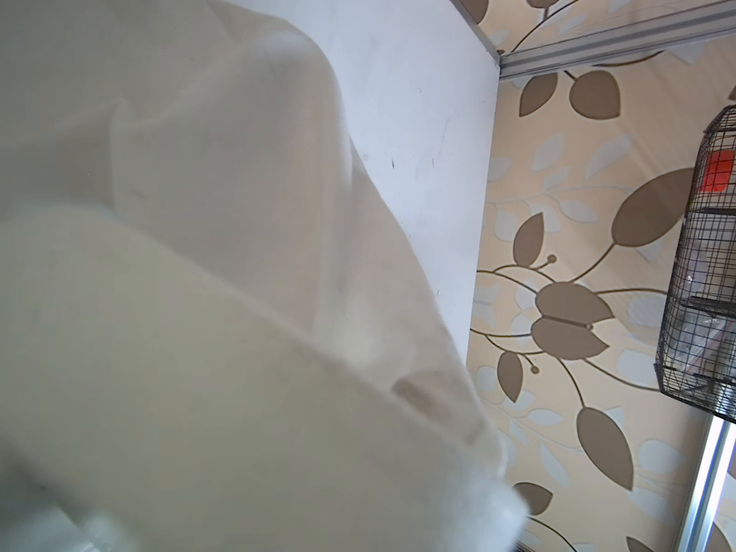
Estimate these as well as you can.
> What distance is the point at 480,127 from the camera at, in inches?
It's roughly 21.0 inches from the lens.
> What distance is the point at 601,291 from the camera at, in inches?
It's roughly 22.3 inches from the lens.
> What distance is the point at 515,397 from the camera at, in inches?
It's roughly 27.3 inches from the lens.
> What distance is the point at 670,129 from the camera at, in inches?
It's roughly 19.1 inches from the lens.
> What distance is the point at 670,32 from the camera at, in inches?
It's roughly 18.1 inches from the lens.
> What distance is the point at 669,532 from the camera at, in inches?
It's roughly 21.1 inches from the lens.
